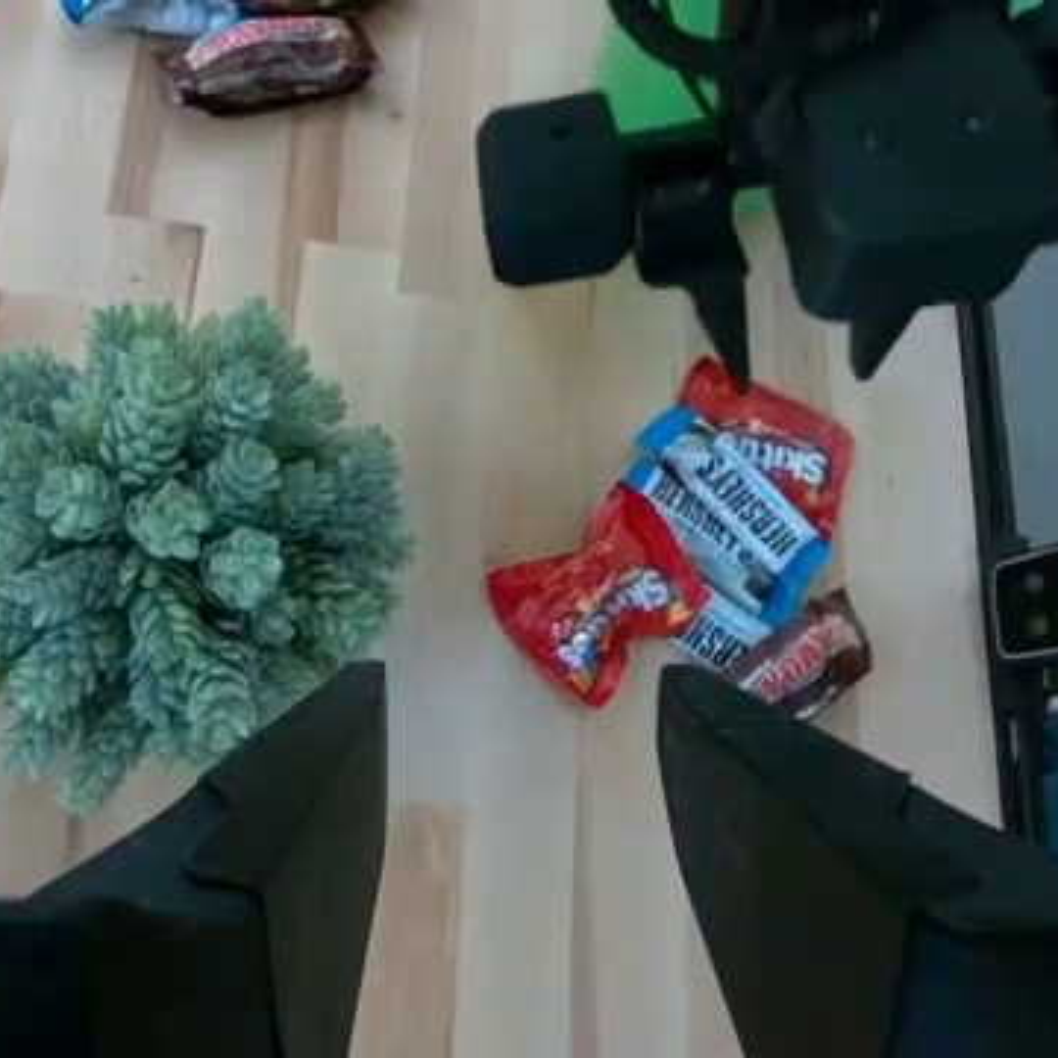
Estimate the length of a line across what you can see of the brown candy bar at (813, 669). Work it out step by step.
Real span ≈ 3.5 cm
Edges: (782, 630), (834, 694)
Apparent span = √((834 − 782)² + (694 − 630)²) = 82 px
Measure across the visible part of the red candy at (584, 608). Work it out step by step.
Real span ≈ 7.4 cm
Edges: (528, 653), (672, 538)
Apparent span = √((672 − 528)² + (653 − 538)²) = 184 px
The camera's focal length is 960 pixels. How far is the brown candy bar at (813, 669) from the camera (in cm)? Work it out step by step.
Distance from the camera = focal length × real span / apparent span = 960 × 3.5 / 82 = 41.0 cm
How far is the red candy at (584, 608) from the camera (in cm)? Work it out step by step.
Distance from the camera = focal length × real span / apparent span = 960 × 7.4 / 184 = 38.6 cm
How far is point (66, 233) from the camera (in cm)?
40.8
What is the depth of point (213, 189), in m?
0.425
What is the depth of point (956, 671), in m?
0.417
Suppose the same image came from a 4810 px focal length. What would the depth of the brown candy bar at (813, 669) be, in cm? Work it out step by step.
Distance from the camera = focal length × real span / apparent span = 4810 × 3.5 / 82 = 205.3 cm
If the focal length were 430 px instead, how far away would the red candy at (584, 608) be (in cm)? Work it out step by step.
Distance from the camera = focal length × real span / apparent span = 430 × 7.4 / 184 = 17.3 cm
